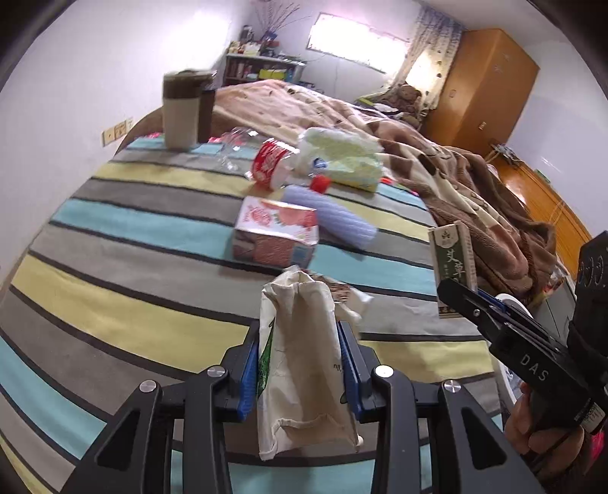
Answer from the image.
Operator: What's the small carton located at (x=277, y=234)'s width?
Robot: Approximately 0.071 m
